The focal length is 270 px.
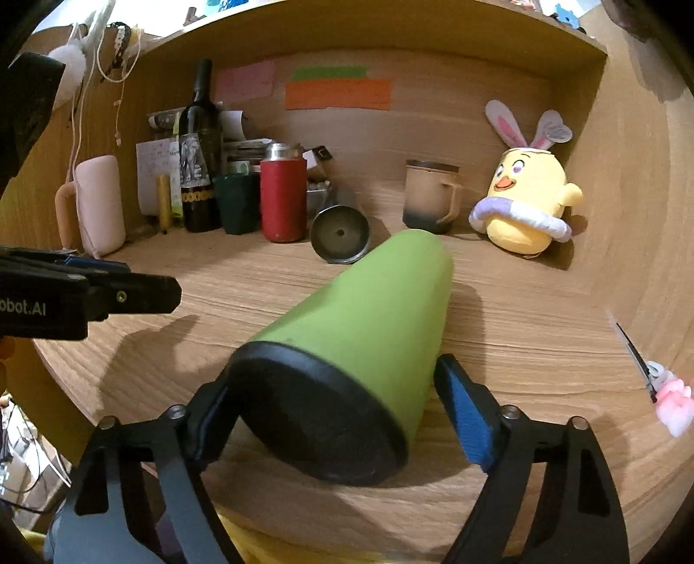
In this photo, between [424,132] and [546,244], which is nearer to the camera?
[546,244]

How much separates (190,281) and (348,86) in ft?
1.445

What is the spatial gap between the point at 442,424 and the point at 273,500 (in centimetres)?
8.5

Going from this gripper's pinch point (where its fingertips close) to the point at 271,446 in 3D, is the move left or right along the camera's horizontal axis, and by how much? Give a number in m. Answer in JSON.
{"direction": "left", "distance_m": 0.029}

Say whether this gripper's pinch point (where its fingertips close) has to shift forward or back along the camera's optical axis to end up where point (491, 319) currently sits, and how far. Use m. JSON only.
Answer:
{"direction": "forward", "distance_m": 0.069}

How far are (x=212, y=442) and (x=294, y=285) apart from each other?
0.593 ft

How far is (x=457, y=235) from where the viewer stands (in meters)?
0.420

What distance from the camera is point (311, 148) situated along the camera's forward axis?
474mm

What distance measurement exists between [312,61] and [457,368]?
568mm

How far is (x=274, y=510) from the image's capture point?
73mm

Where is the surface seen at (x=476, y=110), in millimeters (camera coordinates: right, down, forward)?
(248, -329, 368)

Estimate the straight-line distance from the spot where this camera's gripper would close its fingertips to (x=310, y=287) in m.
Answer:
0.116

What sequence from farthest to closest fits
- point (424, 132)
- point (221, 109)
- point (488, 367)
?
point (424, 132) → point (221, 109) → point (488, 367)

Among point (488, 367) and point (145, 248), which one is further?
point (145, 248)

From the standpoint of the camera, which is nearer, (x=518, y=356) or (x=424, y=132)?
(x=518, y=356)

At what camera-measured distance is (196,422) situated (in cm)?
6.6

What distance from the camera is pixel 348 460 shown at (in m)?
0.076

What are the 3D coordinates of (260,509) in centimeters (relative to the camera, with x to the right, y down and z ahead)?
(-3.1, 8.4, 7.3)

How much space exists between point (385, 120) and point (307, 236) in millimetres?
276

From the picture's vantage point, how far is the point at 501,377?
0.139 m

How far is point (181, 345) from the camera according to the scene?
154mm

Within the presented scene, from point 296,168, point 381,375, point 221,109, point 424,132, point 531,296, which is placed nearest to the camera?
point 381,375

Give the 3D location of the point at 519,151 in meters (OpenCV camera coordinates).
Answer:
(0.280, -0.215, 0.312)

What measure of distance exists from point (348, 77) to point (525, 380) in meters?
0.536

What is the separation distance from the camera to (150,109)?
0.352 meters

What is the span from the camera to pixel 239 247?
1.055ft

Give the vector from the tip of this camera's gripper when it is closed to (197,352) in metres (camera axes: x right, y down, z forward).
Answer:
(-0.093, 0.004, 0.021)
